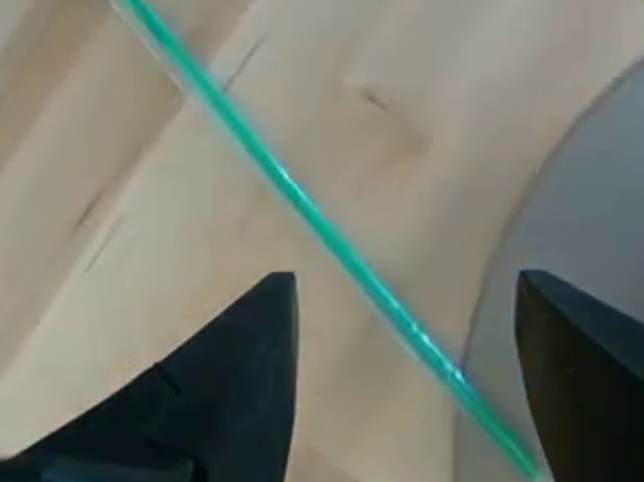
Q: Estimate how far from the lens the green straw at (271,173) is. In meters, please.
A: 0.269 meters or so.
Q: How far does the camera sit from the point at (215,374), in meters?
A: Roughly 0.074 meters.
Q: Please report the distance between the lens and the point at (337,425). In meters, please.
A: About 0.266 meters.
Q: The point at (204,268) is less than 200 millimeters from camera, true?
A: Nope
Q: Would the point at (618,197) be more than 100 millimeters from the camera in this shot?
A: Yep
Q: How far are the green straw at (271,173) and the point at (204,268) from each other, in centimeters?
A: Estimated: 4.3 centimeters.
